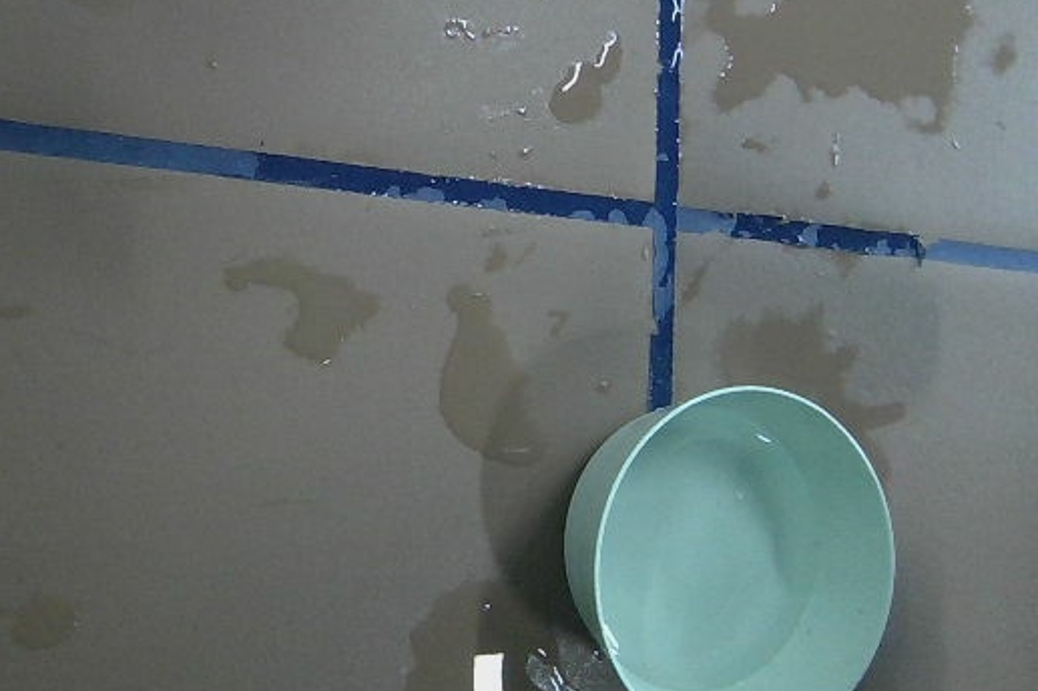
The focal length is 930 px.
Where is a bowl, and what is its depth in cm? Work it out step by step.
Pixel: (731, 547)
Edges: (565, 556), (892, 556)
Span in the image = 892 − 565 = 327 px
Physical span ≈ 11.9 cm
Distance from the camera = focal length × physical span ÷ span in the image = 930 × 11.9 ÷ 327 = 33.8 cm
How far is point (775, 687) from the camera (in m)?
0.33
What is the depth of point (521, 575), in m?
0.34
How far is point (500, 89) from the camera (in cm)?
35.1
